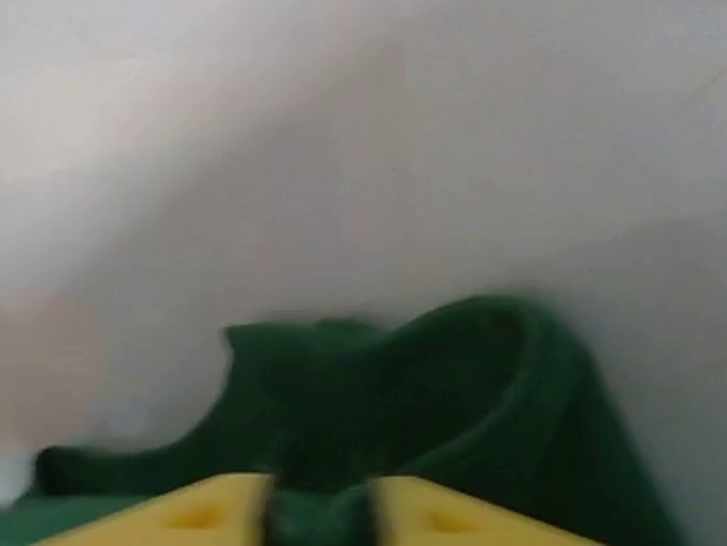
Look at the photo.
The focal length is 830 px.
Q: Camera view: the green cloth located at 477,397 left or right of the gripper?
(A) right
(B) left
A: (A)
Q: How much more forward travel do the fingers need to be level with the green cloth located at 477,397?
(A) 276 mm
(B) 103 mm
(C) 169 mm
(D) 63 mm
A: (D)
